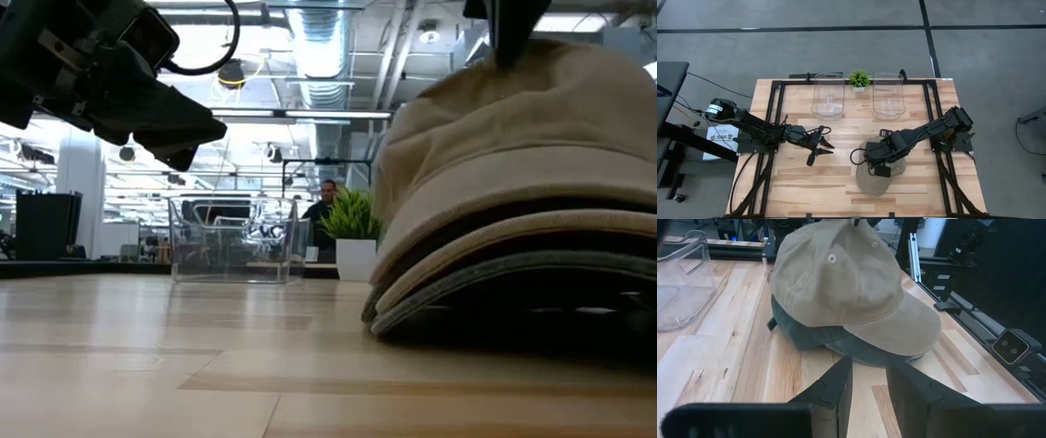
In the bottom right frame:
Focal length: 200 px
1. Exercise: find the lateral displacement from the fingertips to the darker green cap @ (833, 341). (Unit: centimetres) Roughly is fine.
4cm to the left
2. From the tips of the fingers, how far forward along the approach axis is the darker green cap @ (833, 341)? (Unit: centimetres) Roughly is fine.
about 15cm
